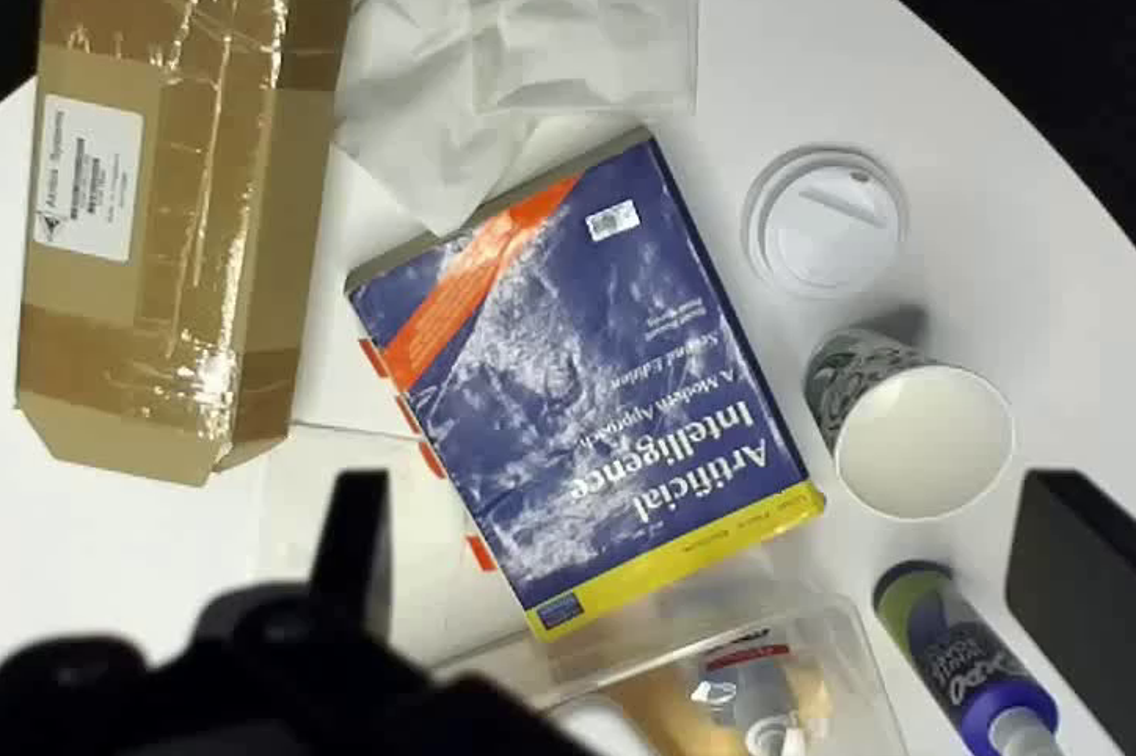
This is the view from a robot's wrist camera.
What width must the gripper clear to close on the cup (m)? Return JSON.
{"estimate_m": 0.108}
Depth to the cup, please. Answer in m. Return JSON.
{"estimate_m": 0.610}
